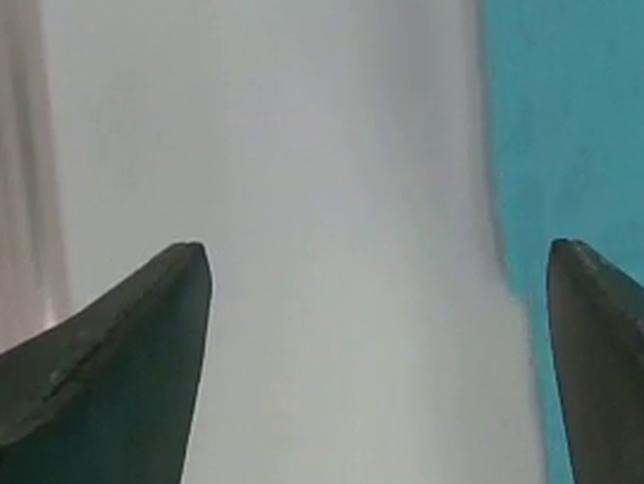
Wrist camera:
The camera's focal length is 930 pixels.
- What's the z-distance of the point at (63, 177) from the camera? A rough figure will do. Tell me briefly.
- About 38 cm.
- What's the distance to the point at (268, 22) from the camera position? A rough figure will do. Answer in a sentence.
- I'd say 33 cm.
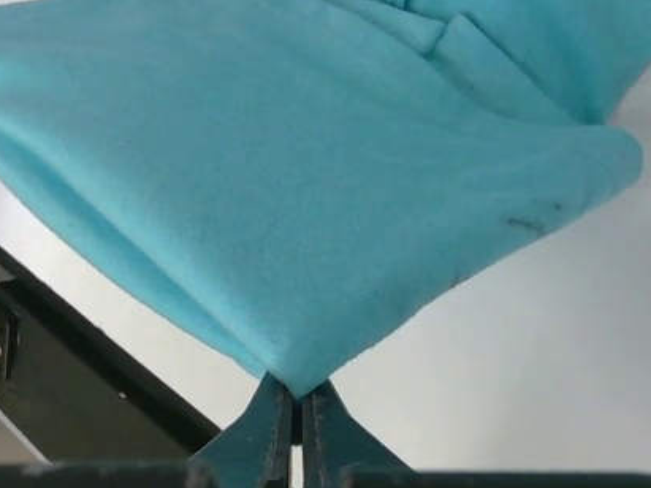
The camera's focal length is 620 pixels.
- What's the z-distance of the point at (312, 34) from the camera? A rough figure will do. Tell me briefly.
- About 26 cm.
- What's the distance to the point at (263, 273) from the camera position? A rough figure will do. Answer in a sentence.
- I'd say 15 cm.
